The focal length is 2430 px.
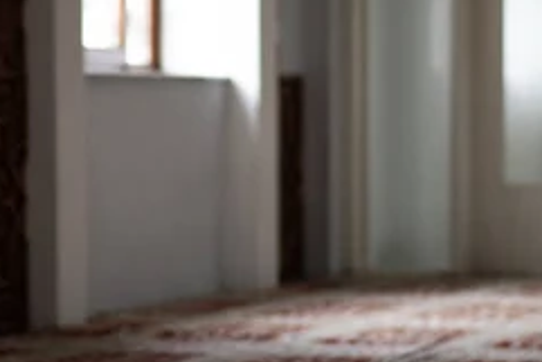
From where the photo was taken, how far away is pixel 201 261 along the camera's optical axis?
34.4 feet

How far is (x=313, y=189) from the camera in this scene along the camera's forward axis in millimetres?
11521

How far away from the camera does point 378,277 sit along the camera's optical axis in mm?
11502

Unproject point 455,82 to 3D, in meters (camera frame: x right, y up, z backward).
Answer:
(0.87, 0.47, -11.60)

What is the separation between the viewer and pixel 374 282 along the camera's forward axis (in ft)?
36.7

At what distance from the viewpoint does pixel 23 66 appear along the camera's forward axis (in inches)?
336

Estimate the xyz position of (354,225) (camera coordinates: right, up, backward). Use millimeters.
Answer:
(400, -217, -11726)

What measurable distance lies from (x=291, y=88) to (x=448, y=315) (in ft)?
7.73

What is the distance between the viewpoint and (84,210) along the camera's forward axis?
8.87 metres

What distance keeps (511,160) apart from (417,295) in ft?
5.19

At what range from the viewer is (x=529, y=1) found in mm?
11579

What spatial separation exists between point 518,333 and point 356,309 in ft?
4.10

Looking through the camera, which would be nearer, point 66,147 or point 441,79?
point 66,147

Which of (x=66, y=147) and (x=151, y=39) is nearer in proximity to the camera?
(x=66, y=147)

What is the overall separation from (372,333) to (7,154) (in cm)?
142

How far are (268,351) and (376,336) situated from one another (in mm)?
665

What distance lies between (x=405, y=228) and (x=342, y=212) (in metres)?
0.34

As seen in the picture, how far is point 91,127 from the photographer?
9.34m

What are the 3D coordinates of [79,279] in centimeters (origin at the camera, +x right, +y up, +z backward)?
(-70, -36, -887)

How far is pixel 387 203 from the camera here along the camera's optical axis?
38.8 ft
